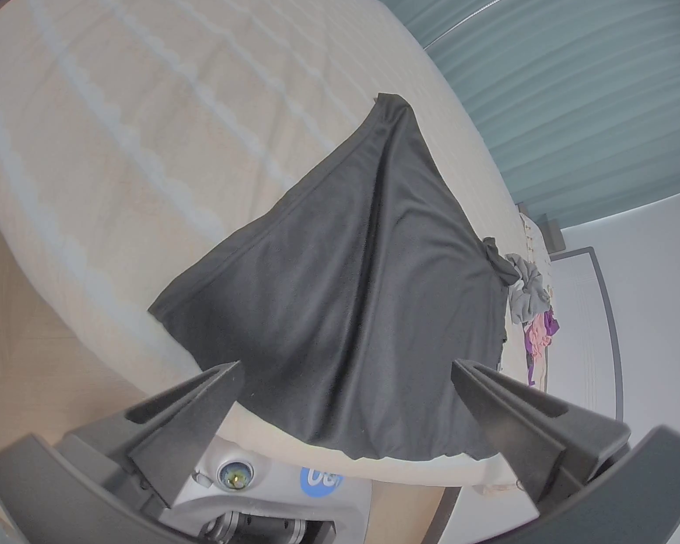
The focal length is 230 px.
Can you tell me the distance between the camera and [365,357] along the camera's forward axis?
0.647 feet

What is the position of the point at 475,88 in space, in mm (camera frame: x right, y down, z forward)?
(826, -1117, 990)

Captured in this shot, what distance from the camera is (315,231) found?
0.184 metres

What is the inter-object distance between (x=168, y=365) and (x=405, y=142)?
38.5 cm

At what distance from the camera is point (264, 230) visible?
6.15 inches

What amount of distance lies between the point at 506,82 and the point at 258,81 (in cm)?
158.0

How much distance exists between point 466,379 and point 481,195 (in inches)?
27.00

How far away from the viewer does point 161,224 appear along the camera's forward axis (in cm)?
11.8

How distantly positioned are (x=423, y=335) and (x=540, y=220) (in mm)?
2025

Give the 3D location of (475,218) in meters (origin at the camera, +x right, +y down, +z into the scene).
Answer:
(0.327, -0.126, 0.484)

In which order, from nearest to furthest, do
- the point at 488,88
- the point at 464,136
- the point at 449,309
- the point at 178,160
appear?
1. the point at 178,160
2. the point at 449,309
3. the point at 464,136
4. the point at 488,88

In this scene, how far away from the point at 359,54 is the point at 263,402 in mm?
531

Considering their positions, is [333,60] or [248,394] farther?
[333,60]

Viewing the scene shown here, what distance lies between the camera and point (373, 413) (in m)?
0.195

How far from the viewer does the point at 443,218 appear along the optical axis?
34.5cm

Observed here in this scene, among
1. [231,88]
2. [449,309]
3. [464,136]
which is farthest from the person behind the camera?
[464,136]

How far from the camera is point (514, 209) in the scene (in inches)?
42.40

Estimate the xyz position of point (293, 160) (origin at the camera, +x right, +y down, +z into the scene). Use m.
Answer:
(-0.042, -0.099, 0.186)

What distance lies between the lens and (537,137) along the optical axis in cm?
100.9

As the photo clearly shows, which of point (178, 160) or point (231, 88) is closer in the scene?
point (178, 160)

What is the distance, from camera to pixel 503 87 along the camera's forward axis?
0.903 meters

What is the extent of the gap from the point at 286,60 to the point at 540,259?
1.430 metres

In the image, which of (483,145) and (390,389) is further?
(483,145)
